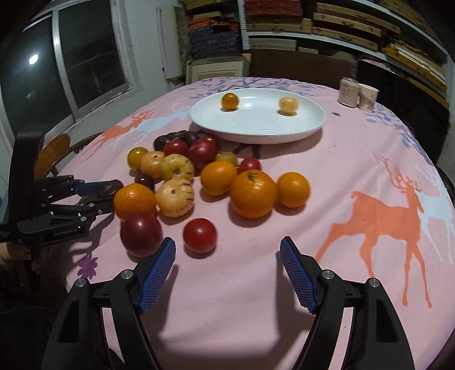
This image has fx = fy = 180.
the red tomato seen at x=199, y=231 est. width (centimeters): 2.8
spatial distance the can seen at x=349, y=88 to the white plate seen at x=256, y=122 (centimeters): 36.1
